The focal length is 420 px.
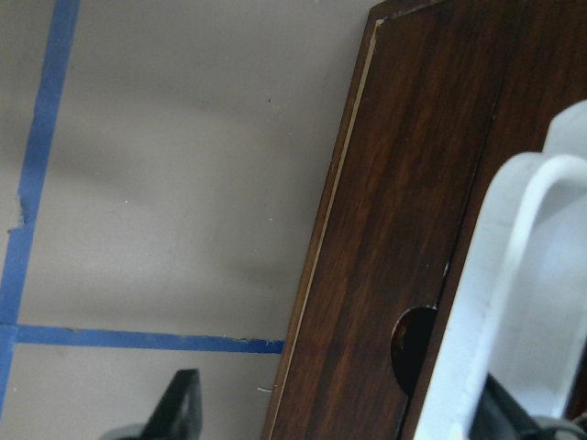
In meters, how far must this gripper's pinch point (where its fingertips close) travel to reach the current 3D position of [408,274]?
0.064

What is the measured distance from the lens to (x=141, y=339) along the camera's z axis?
244 millimetres

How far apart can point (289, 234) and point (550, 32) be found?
0.173 metres

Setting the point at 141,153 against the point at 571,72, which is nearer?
the point at 571,72

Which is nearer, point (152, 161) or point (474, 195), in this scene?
point (474, 195)

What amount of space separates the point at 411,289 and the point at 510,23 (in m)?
0.118

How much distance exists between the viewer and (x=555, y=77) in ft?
0.489

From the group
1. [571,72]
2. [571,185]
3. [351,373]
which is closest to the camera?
[571,185]

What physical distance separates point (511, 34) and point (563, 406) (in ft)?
0.446

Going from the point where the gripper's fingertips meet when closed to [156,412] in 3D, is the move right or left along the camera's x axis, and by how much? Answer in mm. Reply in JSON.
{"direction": "left", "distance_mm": 50}

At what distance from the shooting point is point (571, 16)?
5.76 inches

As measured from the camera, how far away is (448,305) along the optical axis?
6.64 inches

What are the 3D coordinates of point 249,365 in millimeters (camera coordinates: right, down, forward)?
(-33, 97, 279)

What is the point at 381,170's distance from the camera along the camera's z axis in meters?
0.226

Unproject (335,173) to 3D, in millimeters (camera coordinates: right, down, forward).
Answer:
(23, -27, 266)

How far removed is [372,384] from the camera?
204mm

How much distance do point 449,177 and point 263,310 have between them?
149 mm

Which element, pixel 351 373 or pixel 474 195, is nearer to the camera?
pixel 474 195

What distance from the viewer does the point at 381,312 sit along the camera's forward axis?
0.683 feet

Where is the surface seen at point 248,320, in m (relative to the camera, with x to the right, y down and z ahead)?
(-0.032, 0.066, 0.272)

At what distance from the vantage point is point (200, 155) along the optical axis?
23.8 cm

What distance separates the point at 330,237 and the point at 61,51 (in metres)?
0.170

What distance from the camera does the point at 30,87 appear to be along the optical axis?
0.197 m

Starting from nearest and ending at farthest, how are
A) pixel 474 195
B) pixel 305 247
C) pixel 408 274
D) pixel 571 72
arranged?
pixel 571 72 < pixel 474 195 < pixel 408 274 < pixel 305 247

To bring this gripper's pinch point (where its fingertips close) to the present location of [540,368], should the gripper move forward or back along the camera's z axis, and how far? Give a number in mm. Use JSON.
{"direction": "back", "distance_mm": 34}

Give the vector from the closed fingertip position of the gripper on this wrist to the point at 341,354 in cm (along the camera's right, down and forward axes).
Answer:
(1.2, 1.4, 7.0)
